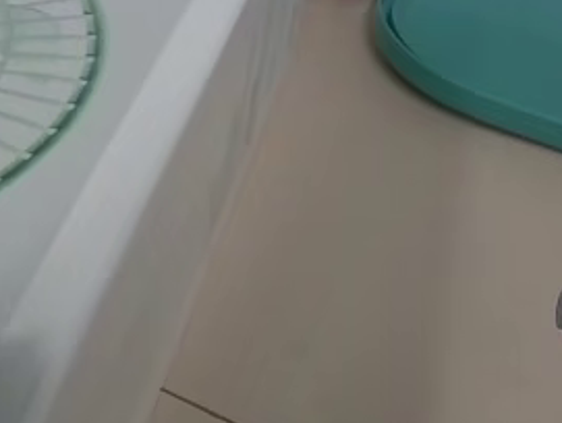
Operator: I need the actual distance from the spot at pixel [44, 247] to the spot at pixel [411, 189], not the on-screen one. Answer in centimetres. Use a full sentence.
Robot: The direct distance between the spot at pixel [44, 247] and the spot at pixel [411, 189] works out to 16.5 cm.
Operator: Which is further into the scene, the spot at pixel [36, 349] or the spot at pixel [260, 314]? Use a full sentence.
Robot: Between the spot at pixel [260, 314] and the spot at pixel [36, 349], the one that lies farther from the camera is the spot at pixel [260, 314].
Operator: Range to the spot at pixel [54, 23] in centimetres? Use a full sentence.
Robot: The spot at pixel [54, 23] is at a depth of 14.9 cm.
Operator: depth from camera for the spot at pixel [241, 227]
Answer in centimetres. Use a full sentence.
Robot: The spot at pixel [241, 227] lies at roughly 23.6 cm from the camera.
Operator: distance camera the spot at pixel [270, 32]
Answer in centimetres. Use a full sentence.
Robot: The camera is separated from the spot at pixel [270, 32] by 20.7 cm.
Operator: At what distance from the camera does the spot at pixel [44, 247] appear in centimetres? Use a full sentence.
Robot: The range from the camera to the spot at pixel [44, 247] is 11.1 cm.
Operator: What's the camera's distance to the spot at pixel [411, 189] in centimetres? Use a full sentence.
Robot: As far as I can tell, the spot at pixel [411, 189] is 25.9 cm from the camera.
